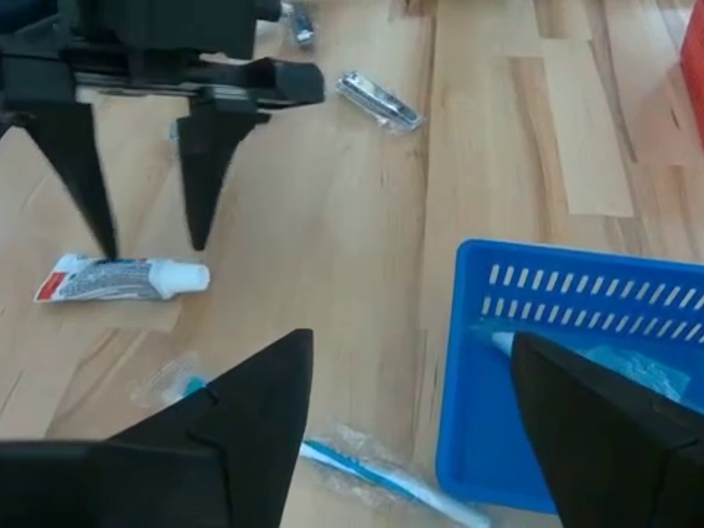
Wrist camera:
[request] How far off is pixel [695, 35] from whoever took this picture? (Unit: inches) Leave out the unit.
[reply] 13.9
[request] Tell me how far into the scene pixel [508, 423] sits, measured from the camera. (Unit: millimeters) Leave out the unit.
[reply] 227
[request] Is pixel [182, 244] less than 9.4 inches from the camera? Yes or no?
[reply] no
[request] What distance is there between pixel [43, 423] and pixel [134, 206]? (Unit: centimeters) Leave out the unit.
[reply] 14.6
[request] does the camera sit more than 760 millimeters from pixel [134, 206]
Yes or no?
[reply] no
